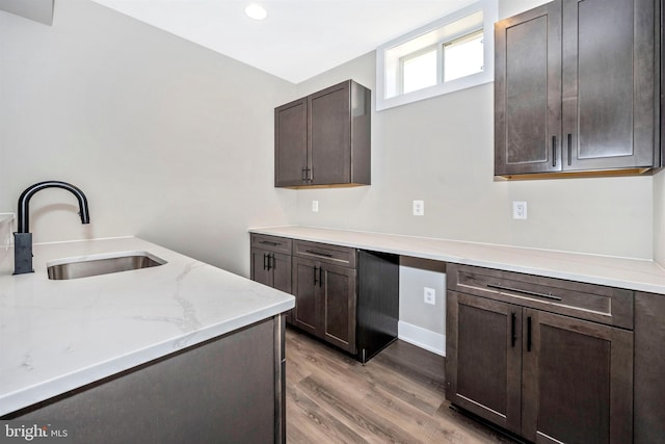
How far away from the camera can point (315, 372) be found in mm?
2012

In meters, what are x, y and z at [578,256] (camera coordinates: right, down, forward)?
(1.36, 0.19, 1.59)

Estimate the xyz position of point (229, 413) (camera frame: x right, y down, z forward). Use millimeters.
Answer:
(-253, 467, 703)

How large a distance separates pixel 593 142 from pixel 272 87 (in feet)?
9.13

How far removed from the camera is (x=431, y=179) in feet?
7.43

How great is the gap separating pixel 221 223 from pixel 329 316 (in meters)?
1.37

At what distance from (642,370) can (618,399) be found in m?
0.15

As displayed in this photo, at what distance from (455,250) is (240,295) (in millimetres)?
1392

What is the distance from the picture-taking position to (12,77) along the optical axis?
1.72 meters

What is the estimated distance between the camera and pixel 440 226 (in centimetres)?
222

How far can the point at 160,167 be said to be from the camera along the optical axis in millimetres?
2334

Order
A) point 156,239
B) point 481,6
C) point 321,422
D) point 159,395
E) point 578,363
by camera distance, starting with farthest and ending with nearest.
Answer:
point 156,239 → point 481,6 → point 321,422 → point 578,363 → point 159,395

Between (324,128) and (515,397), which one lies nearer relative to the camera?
(515,397)

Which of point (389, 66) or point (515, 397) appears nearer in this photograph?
point (515, 397)

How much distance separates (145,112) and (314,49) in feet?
4.99

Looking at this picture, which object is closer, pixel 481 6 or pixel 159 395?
pixel 159 395

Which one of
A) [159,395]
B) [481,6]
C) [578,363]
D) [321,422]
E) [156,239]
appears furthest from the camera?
[156,239]

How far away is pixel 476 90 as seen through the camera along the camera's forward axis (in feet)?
6.57

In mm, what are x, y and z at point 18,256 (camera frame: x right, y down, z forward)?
(-1153, 126, 1056)

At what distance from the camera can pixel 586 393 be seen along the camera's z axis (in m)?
1.21

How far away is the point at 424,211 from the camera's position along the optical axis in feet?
7.58

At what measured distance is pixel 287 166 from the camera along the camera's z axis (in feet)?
9.89

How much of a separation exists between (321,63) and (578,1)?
2055 millimetres
